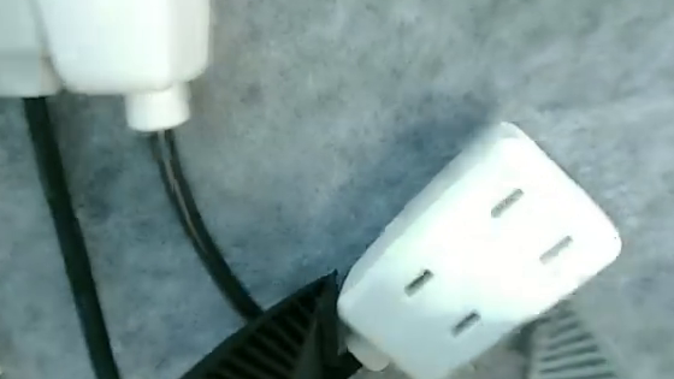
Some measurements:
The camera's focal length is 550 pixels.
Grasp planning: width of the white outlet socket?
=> 3.0 cm.
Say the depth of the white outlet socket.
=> 9.6 cm.
